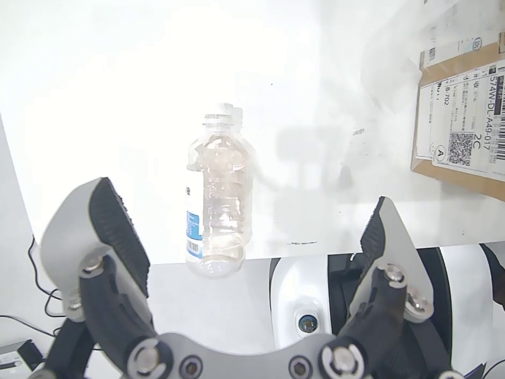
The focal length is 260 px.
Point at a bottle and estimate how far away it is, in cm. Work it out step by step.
Pixel: (218, 175)
Opposite edges: (218, 104), (218, 277)
Size in pixels = 277 - 104 = 173 px
Physical size ≈ 19.0 cm
Distance = focal length * physical size / size in pixels = 260 * 19.0 / 173 = 28.6 cm
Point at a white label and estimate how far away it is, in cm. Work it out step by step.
Pixel: (479, 119)
Opposite edges: (472, 173), (485, 66)
Size in pixels = sqrt((485 - 472)^2 + (173 - 66)^2) = 108 px
Physical size ≈ 8.0 cm
Distance = focal length * physical size / size in pixels = 260 * 8.0 / 108 = 19.3 cm
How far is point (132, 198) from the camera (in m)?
0.32
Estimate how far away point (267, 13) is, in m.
0.27
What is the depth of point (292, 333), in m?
0.64
